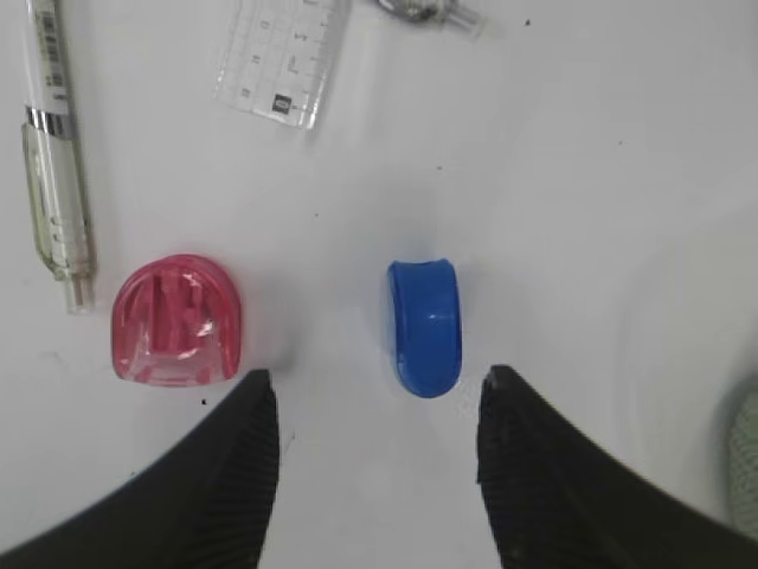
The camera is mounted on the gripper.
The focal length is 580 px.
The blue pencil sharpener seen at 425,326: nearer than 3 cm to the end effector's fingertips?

no

